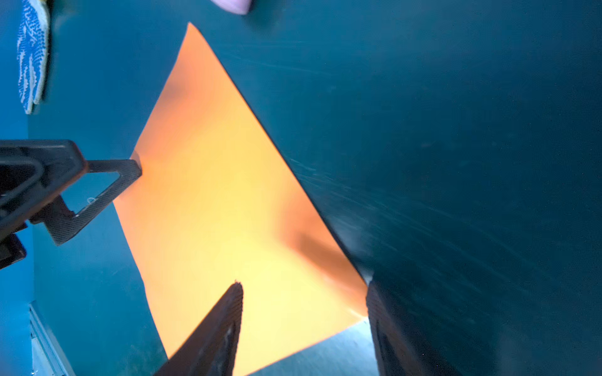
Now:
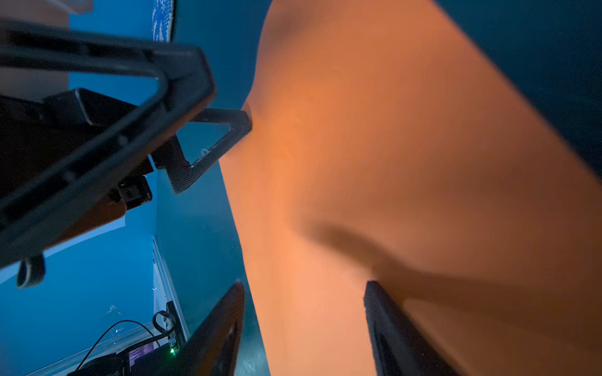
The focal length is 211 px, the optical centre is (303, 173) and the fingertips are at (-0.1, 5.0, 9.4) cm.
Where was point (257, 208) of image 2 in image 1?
[154, 242]
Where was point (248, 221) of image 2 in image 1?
[147, 254]
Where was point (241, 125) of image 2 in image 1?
[131, 172]
